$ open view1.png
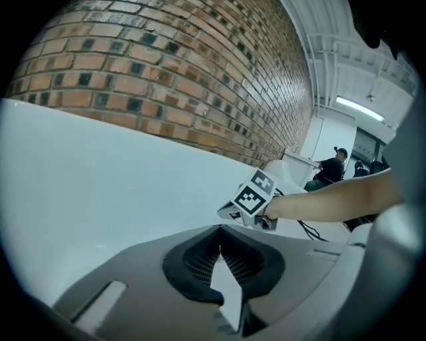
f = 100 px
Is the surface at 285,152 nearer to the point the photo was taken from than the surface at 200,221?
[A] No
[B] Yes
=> A
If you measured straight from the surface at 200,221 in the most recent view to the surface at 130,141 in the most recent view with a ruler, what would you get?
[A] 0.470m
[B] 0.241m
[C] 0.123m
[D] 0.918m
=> A
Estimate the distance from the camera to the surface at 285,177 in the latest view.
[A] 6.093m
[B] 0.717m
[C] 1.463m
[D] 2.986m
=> B
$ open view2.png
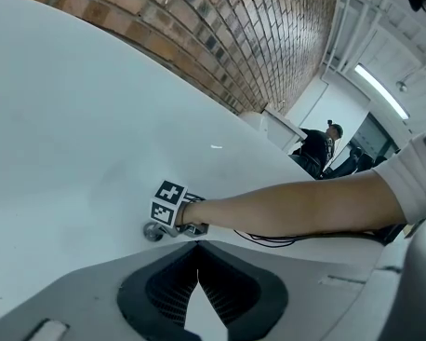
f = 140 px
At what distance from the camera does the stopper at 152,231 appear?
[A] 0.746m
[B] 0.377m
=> B
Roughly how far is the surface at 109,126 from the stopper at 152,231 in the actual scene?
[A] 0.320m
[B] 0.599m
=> A
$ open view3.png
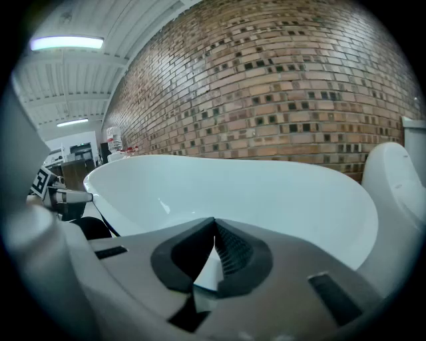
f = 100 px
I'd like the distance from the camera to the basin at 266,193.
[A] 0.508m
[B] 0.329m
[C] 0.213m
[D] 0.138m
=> A
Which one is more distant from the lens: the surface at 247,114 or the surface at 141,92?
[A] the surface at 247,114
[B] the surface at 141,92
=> B
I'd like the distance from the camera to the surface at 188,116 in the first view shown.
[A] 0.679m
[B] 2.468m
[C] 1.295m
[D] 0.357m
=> D
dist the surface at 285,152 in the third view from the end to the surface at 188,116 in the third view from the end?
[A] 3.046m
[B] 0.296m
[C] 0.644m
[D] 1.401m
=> D
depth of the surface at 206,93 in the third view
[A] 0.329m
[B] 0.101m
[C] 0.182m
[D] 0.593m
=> D
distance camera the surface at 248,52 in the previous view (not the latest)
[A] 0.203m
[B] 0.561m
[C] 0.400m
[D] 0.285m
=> B
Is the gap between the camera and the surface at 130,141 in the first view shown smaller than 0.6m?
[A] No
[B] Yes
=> B
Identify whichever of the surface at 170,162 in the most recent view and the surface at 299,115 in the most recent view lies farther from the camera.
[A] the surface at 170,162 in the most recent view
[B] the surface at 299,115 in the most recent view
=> A
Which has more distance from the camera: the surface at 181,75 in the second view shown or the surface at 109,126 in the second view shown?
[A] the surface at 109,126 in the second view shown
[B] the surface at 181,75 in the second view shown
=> B
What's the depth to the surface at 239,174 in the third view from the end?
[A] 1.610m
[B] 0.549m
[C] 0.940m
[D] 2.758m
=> B
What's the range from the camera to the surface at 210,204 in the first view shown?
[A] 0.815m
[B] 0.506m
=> B
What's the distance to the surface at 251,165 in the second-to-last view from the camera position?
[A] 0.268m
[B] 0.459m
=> B
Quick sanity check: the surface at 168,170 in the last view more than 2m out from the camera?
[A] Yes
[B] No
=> B
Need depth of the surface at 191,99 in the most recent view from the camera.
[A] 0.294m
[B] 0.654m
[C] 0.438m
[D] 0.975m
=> B
